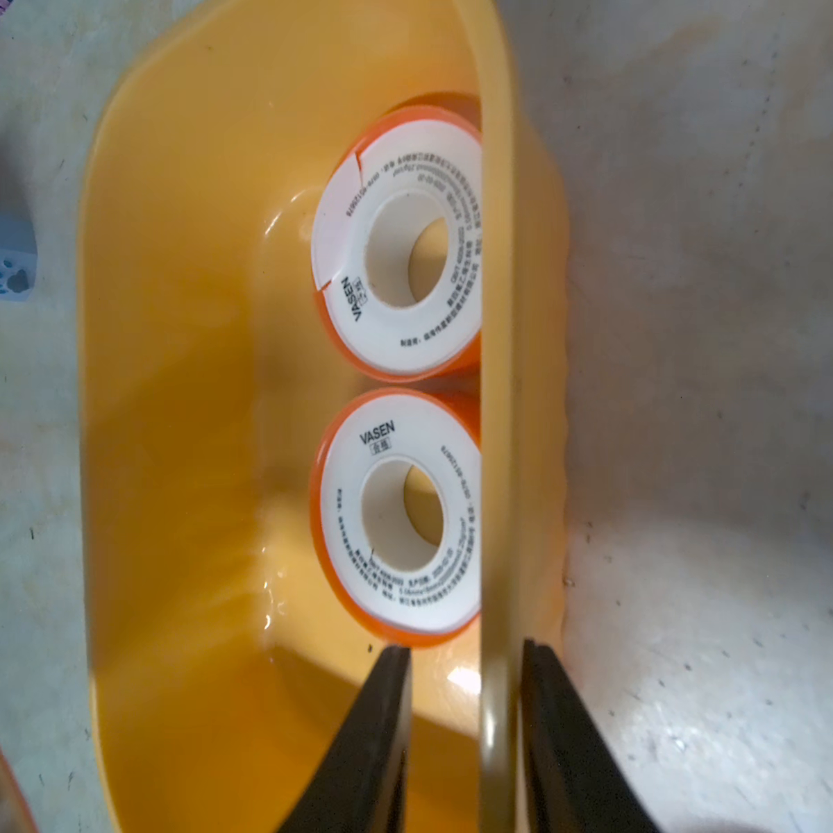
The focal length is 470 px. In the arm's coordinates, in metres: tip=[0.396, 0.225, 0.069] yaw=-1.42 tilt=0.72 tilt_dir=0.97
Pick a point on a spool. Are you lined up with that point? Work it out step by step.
Spool: at (400, 319)
Going straight down, the gripper lands at: (549, 585)
Offset right in the picture ≈ -0.032 m
Offset up in the picture ≈ 0.074 m
Picture right, in the arm's axes = (cos(yaw), sin(yaw)) = (cos(-1.42), sin(-1.42)) = (0.150, -0.989)
Picture up, in the arm's axes = (-sin(yaw), cos(yaw)) = (0.989, 0.150)
Move = offset right · picture right + offset up · picture up = -0.032 · (0.150, -0.989) + 0.074 · (0.989, 0.150) = (0.068, 0.043) m
New position = tip + move = (0.396, 0.225) + (0.068, 0.043) = (0.464, 0.268) m
Length of the move = √(0.068² + 0.043²) = 0.080 m
Lined up (within 0.02 m)? 0.080 ≥ 0.02, so no
